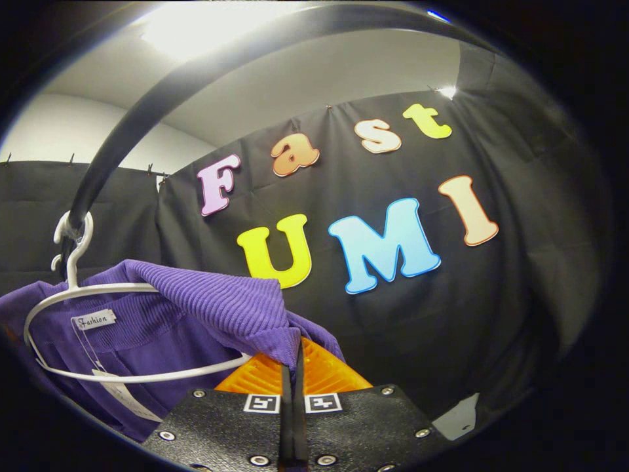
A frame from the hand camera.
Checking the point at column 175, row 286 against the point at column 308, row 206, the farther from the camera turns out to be the point at column 308, row 206.
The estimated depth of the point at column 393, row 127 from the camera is 85.2cm.
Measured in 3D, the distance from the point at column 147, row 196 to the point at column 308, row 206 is 107.2cm.
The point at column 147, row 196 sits 103.0cm from the camera.
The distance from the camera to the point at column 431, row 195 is 75.4cm.
